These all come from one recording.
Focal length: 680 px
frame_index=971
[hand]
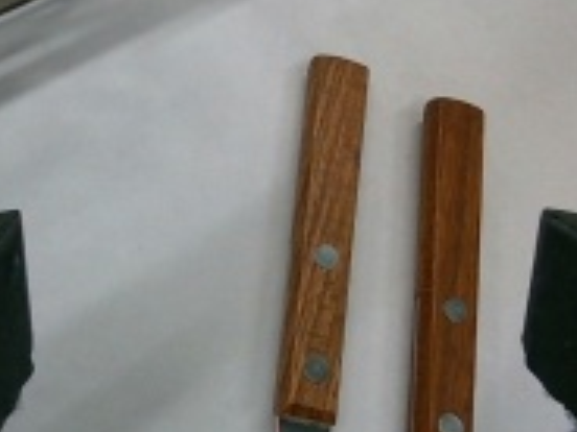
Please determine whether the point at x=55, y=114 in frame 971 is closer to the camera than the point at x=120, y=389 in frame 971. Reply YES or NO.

NO.

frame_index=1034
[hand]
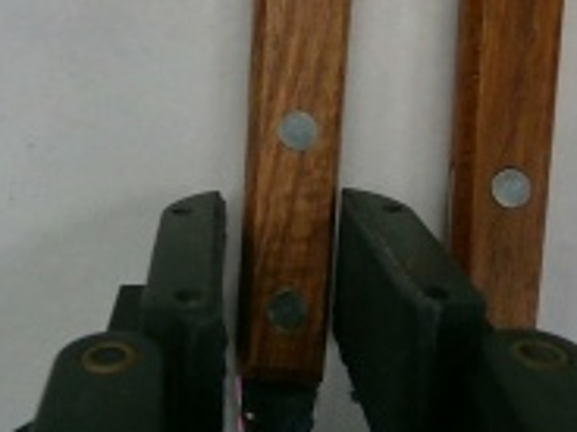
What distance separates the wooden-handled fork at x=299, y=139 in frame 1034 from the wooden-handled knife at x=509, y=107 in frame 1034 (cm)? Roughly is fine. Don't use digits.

Four centimetres.

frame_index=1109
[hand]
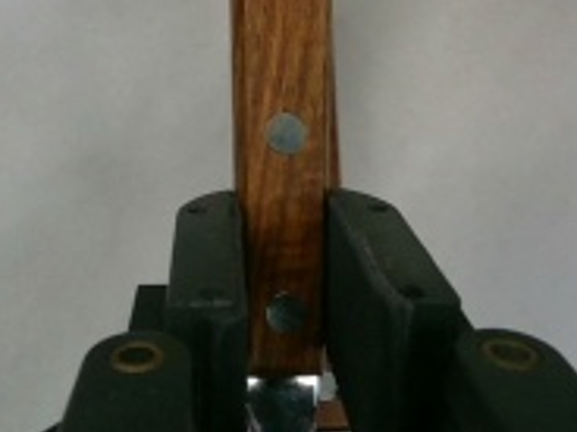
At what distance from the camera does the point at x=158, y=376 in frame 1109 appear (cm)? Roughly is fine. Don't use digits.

Six centimetres.

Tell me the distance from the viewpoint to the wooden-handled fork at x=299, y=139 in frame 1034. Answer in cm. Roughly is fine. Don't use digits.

Nine centimetres.

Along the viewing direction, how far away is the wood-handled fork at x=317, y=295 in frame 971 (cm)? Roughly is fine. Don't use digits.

Sixteen centimetres.

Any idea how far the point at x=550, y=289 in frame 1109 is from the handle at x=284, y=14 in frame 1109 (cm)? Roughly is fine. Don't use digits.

Eleven centimetres.

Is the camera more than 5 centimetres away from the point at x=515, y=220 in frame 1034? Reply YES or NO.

YES.

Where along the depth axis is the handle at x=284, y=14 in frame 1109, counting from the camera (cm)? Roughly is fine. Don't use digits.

Eight centimetres.

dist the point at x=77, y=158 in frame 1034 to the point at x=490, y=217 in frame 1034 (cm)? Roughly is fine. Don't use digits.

Seven centimetres.

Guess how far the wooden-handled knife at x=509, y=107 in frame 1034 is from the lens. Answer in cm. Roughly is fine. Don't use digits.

Eleven centimetres.

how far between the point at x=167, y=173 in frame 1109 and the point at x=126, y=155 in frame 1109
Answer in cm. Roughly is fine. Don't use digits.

One centimetre.

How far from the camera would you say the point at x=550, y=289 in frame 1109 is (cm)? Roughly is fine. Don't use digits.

Sixteen centimetres.

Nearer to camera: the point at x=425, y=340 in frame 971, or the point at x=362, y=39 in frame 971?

The point at x=425, y=340 in frame 971.

